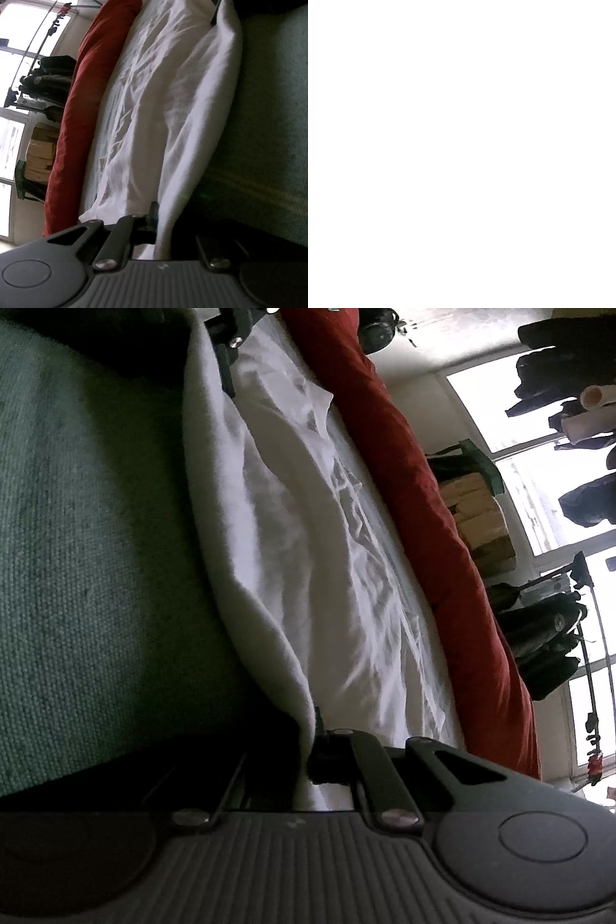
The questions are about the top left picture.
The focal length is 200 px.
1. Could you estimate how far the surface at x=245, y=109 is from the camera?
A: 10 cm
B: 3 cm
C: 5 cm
A
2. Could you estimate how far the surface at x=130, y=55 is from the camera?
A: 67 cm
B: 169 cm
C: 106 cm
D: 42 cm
D
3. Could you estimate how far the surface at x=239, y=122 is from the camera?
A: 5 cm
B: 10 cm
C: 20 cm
B
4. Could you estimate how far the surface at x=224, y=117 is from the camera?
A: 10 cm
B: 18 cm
A
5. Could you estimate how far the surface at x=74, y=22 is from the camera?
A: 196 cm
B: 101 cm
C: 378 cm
A
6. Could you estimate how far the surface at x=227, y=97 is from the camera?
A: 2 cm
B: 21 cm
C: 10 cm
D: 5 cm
C
